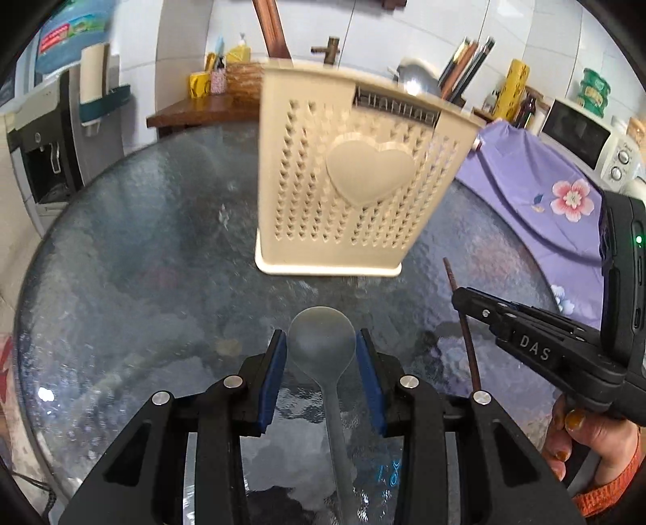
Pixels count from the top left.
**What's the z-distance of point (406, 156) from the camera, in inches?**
About 5.2 inches.

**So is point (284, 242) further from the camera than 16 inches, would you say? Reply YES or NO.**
NO.

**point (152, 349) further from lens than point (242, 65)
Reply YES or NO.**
NO.

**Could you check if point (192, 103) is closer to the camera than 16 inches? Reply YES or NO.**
NO.

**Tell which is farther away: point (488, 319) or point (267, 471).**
Point (488, 319).

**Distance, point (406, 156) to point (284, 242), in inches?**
About 4.1 inches.

